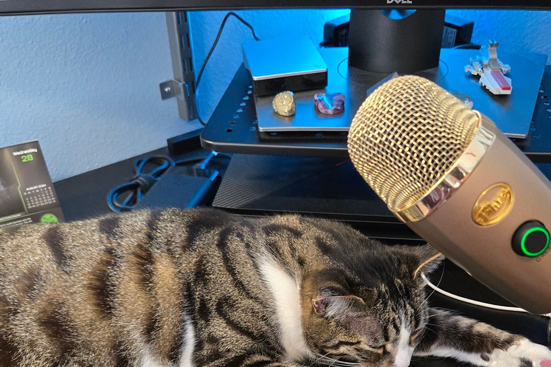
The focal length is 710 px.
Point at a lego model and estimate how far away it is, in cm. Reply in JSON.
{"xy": [491, 71], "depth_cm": 77.6}
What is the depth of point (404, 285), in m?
0.694
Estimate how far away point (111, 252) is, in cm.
70.3
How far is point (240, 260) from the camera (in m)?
0.714
